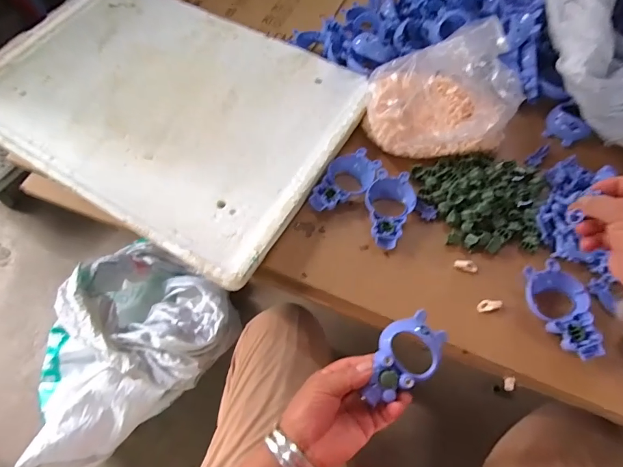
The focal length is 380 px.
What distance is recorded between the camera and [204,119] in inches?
22.10

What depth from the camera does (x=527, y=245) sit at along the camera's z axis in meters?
0.469

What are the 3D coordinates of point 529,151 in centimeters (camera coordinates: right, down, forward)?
(30.2, -11.5, 54.5)

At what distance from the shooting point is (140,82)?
0.586 metres

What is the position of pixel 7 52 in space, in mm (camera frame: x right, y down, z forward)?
(-491, -294, 581)

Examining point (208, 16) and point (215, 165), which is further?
point (208, 16)

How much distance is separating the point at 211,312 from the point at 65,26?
552 millimetres

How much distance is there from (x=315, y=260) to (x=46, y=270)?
0.874m

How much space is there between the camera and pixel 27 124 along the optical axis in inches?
21.28

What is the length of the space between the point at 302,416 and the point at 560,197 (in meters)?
0.415

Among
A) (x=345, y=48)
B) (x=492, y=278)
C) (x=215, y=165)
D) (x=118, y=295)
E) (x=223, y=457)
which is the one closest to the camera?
(x=223, y=457)

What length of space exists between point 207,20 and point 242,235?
41.1cm

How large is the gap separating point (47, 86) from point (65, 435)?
1.853ft

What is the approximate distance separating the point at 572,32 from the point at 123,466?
3.389ft

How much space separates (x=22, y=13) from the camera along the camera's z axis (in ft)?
4.329

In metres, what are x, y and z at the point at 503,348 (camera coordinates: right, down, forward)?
(0.209, 0.126, 0.430)

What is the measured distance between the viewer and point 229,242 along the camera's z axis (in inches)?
18.28

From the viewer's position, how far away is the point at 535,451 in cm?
47.4

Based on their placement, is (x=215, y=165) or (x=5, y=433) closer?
(x=215, y=165)

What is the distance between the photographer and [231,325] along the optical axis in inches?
28.81

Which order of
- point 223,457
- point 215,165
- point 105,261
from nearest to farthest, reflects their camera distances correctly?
point 223,457
point 215,165
point 105,261

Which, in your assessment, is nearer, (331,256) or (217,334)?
(331,256)

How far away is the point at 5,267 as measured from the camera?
968 mm
